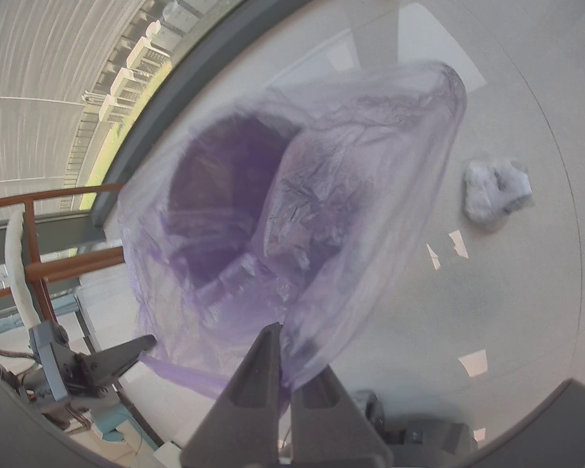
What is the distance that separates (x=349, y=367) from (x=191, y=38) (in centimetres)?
87.4

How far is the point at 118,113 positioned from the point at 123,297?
0.883 m

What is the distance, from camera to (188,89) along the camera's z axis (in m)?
0.424

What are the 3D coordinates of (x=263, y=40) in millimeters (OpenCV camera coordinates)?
(-63, -439, 354)

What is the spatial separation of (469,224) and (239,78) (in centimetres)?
55.2

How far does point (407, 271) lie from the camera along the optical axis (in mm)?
338

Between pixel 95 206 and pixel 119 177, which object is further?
pixel 95 206

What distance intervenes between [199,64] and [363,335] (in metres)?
0.714

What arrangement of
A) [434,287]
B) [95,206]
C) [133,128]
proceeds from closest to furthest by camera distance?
1. [434,287]
2. [133,128]
3. [95,206]

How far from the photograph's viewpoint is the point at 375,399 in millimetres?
390

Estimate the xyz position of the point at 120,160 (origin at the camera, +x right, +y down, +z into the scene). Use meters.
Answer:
(-0.619, -0.259, 0.580)

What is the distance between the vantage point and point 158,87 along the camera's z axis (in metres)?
0.442

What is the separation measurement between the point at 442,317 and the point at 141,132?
0.896 m

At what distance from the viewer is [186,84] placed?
40.7cm

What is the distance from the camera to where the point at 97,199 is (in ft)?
2.374

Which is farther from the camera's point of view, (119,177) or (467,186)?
(119,177)

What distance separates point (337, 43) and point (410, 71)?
14.9 cm

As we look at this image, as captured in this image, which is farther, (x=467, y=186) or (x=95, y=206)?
(x=95, y=206)

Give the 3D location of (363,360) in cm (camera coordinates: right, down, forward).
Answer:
(15.4, 27.7, 40.4)

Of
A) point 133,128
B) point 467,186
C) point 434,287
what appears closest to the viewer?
point 467,186

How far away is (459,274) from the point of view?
30.0cm

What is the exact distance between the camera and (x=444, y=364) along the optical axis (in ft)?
1.087

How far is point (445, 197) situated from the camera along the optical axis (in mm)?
291
